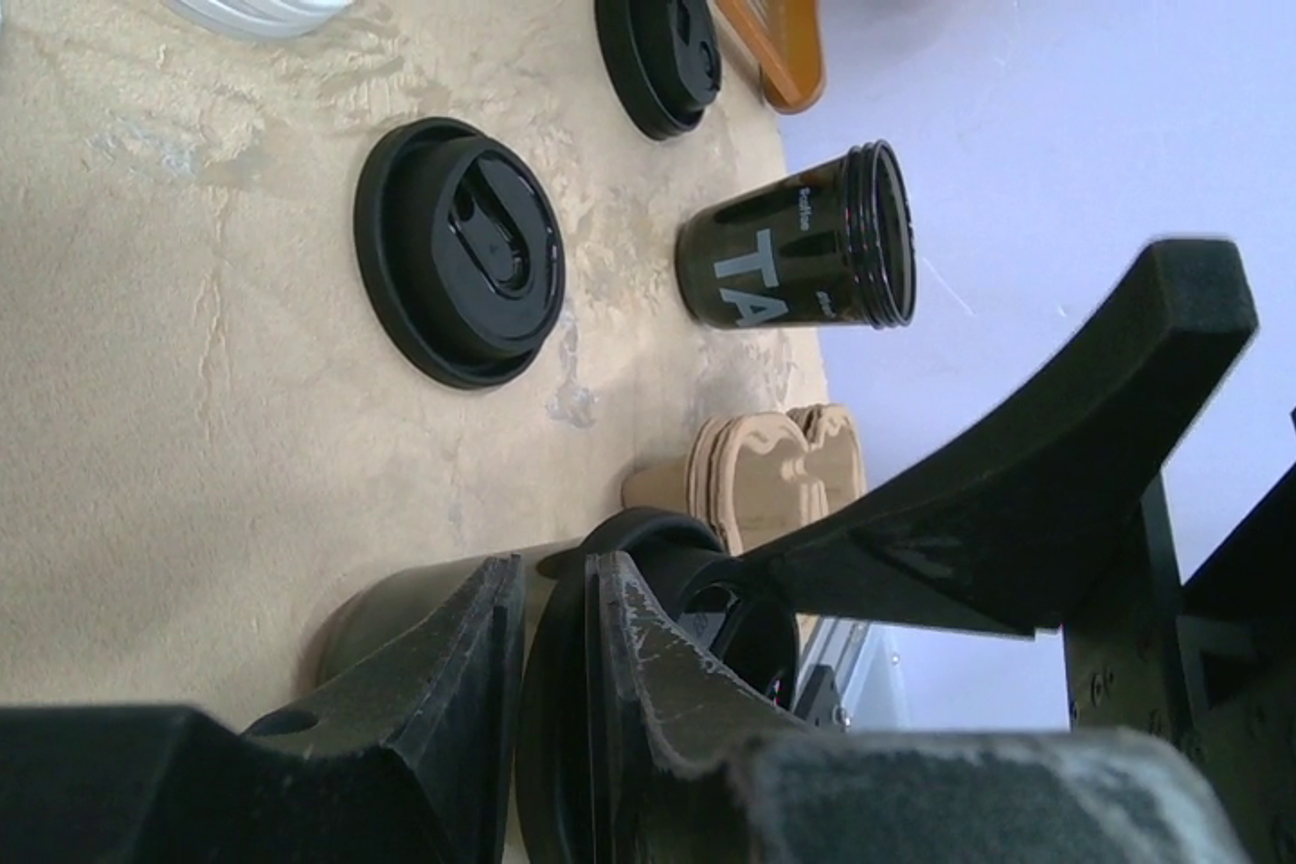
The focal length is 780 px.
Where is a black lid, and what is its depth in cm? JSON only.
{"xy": [454, 225], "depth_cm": 23.4}
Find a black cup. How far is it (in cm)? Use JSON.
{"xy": [794, 256], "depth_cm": 36.1}
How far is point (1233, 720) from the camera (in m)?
0.101
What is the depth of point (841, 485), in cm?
46.4
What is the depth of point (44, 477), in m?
0.154
